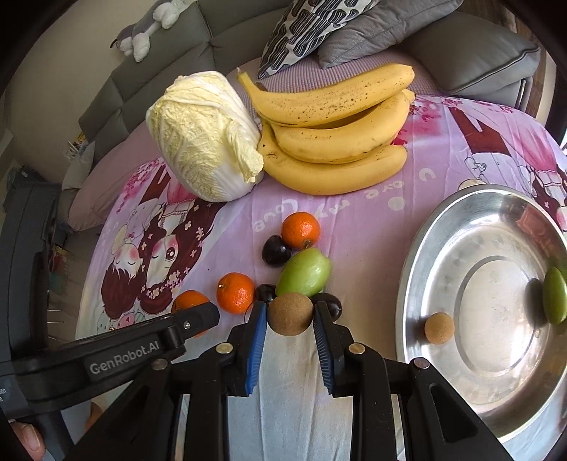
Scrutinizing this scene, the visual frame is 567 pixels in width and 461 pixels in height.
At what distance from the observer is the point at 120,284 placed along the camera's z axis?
312 millimetres

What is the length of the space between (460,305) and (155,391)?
21.4cm

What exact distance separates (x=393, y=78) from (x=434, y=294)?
0.684ft

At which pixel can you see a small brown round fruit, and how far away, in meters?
(290,313), 0.112 meters

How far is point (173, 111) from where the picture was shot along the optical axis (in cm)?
13.7

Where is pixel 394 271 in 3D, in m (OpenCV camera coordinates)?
(0.095, 0.019, 0.175)

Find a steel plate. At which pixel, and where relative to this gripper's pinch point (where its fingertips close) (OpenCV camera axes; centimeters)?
[425,248], offset (10.9, -3.7, 2.0)

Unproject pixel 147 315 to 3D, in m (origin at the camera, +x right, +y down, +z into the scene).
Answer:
(-0.206, 0.095, 0.262)

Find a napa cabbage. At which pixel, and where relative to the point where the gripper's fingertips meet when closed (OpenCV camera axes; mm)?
(204, 137), offset (-75, -137, 35)

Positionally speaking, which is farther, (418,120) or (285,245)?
(418,120)

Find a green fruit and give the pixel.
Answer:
[555,300]

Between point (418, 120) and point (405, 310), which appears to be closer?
point (405, 310)

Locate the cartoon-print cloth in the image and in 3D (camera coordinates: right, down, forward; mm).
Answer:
[372,213], at (85, -37, 205)

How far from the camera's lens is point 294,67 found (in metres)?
0.392

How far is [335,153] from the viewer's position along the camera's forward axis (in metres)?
0.191

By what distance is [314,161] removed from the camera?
0.209 m

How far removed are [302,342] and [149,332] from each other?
14.0 centimetres

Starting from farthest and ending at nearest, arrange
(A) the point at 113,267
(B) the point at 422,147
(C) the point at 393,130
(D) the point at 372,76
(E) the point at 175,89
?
(A) the point at 113,267
(B) the point at 422,147
(C) the point at 393,130
(D) the point at 372,76
(E) the point at 175,89

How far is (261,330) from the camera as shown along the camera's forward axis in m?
0.101

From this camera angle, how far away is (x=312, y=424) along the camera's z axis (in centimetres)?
14.3

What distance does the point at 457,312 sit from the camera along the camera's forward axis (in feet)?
0.460

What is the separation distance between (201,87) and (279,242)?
0.540 ft
